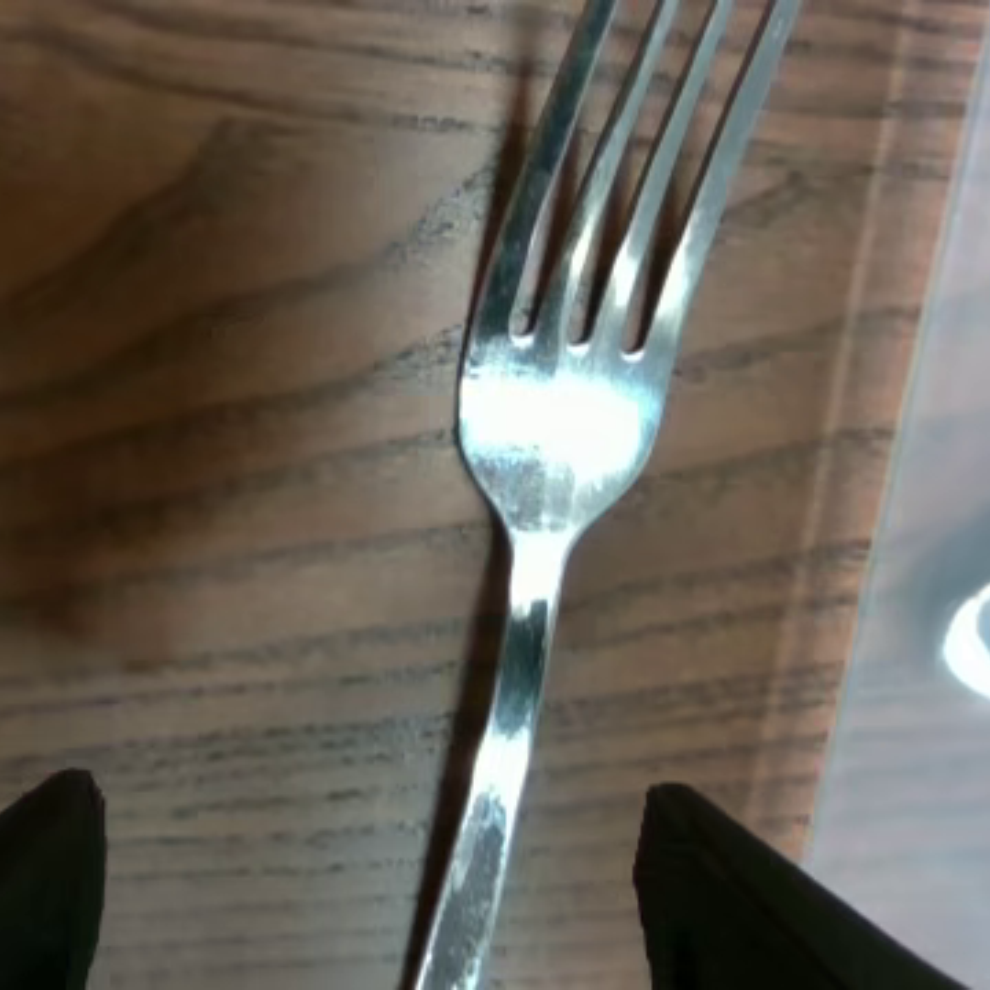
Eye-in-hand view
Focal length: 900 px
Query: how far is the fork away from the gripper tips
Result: 2.1 in
